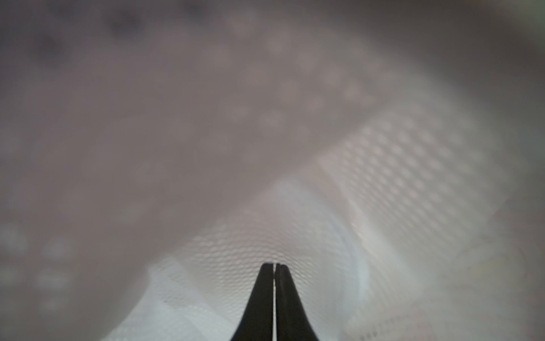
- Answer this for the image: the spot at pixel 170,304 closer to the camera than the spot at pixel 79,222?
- no
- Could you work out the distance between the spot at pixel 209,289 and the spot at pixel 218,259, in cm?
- 2.8 cm
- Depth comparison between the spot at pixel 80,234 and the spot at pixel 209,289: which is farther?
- the spot at pixel 209,289
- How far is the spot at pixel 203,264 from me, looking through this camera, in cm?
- 13.3 cm
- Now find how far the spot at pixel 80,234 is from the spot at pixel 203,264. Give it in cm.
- 6.9 cm
